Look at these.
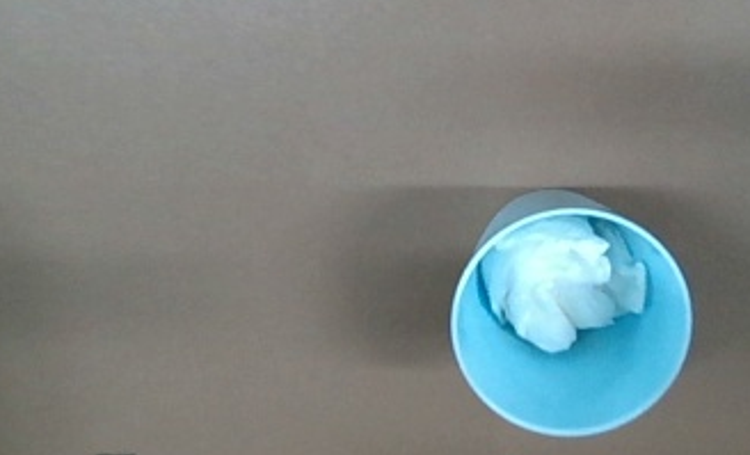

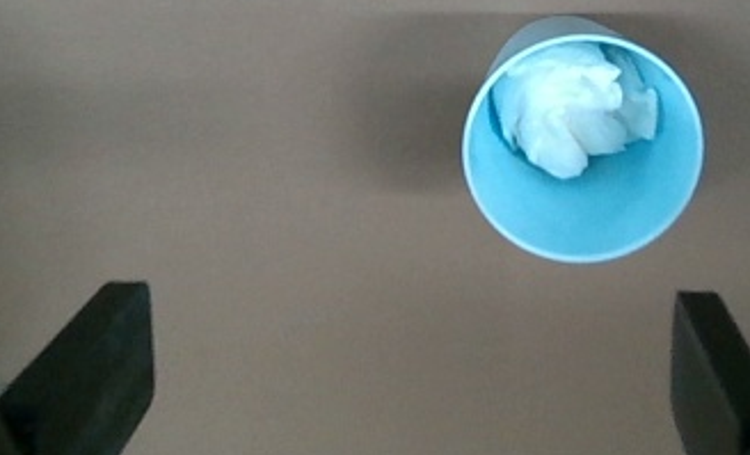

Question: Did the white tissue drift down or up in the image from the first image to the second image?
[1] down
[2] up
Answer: [2]

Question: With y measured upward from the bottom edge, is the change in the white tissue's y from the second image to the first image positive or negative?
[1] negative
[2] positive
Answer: [1]

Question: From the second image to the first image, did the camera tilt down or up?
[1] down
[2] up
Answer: [2]

